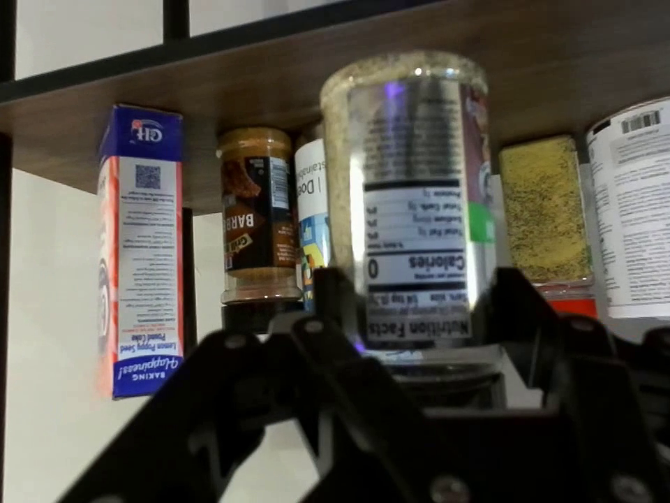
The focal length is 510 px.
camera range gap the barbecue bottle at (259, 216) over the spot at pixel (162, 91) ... 0.05 meters
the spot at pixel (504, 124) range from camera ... 0.37 meters
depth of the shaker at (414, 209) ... 0.14 meters
